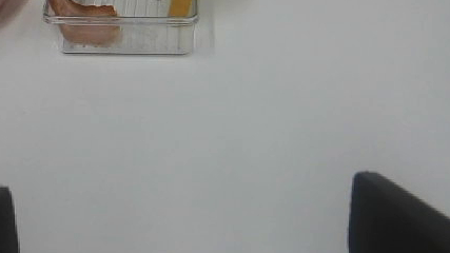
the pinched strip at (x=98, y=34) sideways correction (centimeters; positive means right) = -6
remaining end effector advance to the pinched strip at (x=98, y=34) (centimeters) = 34
